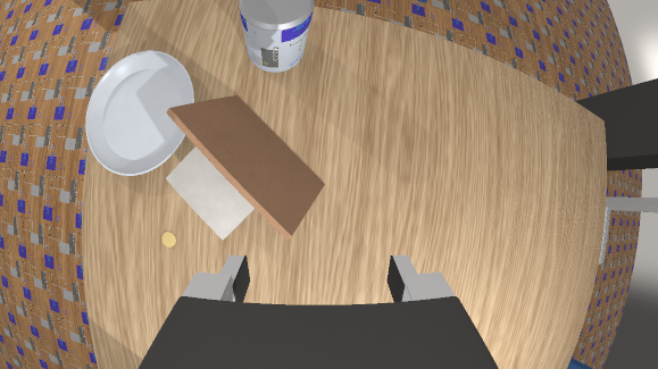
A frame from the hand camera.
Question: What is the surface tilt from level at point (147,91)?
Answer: 0 degrees

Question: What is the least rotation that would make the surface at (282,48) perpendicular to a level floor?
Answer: 0 degrees

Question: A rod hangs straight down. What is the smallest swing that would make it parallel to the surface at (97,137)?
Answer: 52 degrees

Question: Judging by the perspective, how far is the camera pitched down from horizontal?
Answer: 80 degrees

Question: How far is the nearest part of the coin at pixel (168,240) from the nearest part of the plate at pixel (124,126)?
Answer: 7.7 centimeters

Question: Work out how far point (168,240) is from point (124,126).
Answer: 16.0 centimeters

